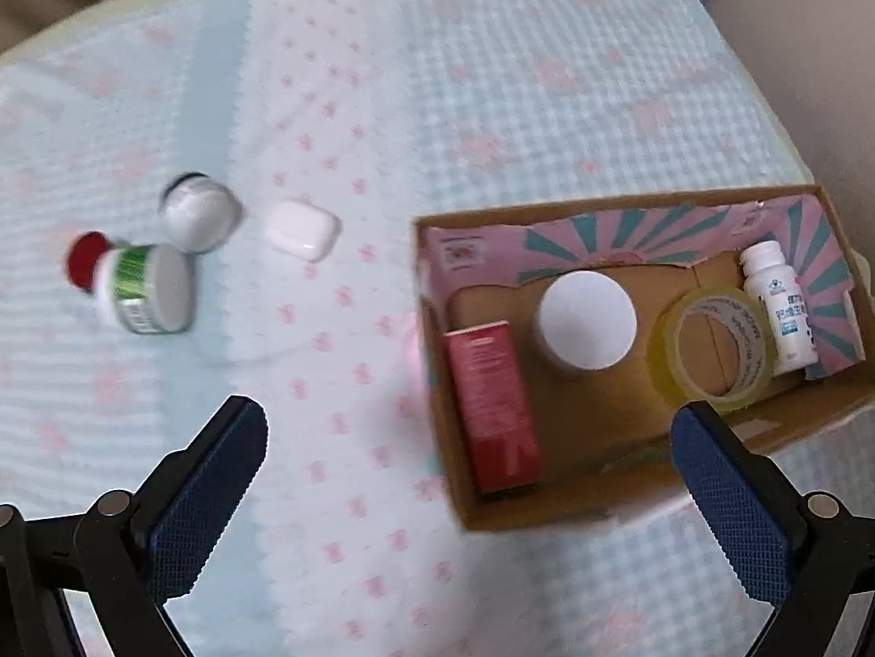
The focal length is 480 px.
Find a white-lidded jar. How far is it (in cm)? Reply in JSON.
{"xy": [585, 325], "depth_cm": 30.9}
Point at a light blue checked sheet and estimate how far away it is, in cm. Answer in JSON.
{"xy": [381, 642], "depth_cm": 25.3}
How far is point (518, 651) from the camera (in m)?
0.252
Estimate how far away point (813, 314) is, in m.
0.300
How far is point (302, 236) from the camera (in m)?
0.369
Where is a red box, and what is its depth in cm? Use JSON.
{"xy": [485, 367], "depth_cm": 28.4}
